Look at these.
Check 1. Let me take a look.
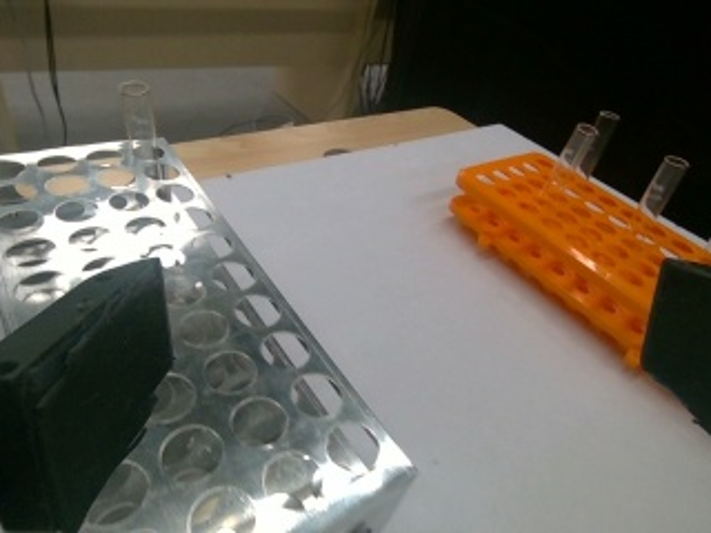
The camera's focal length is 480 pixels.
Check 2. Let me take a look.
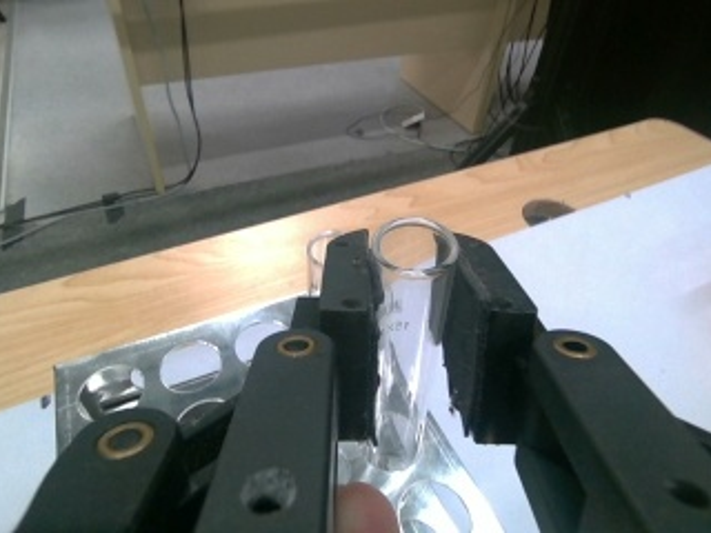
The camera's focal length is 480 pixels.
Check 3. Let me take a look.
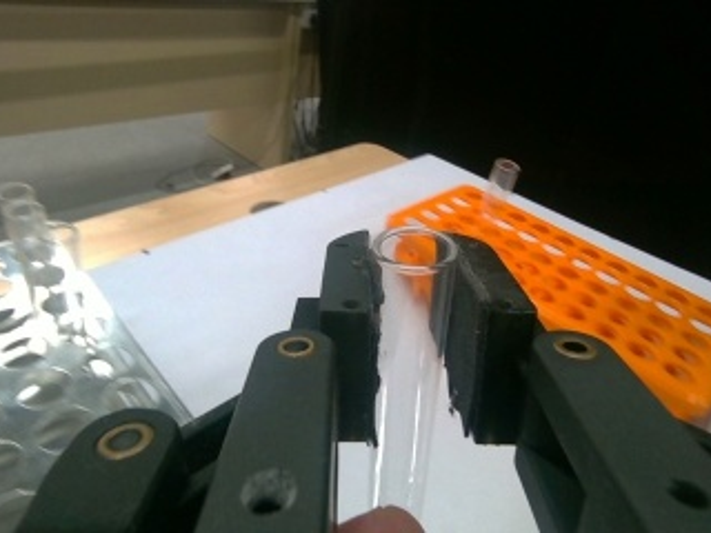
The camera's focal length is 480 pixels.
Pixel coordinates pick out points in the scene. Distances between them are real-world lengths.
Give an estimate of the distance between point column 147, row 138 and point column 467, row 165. 62.5 in
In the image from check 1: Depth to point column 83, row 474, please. 2.6 in
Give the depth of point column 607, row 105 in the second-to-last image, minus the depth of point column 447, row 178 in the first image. 31.3 in
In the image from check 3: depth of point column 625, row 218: 41.2 in
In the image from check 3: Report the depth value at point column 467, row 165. 52.6 in
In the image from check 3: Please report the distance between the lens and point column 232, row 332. 12.8 in
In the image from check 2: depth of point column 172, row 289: 11.8 in
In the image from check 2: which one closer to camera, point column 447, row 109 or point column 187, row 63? point column 187, row 63
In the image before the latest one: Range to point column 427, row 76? 78.9 in
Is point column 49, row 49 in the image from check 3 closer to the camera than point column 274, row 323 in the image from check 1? no
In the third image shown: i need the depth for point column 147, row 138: 87.8 in
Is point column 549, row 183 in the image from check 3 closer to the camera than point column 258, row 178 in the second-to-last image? yes
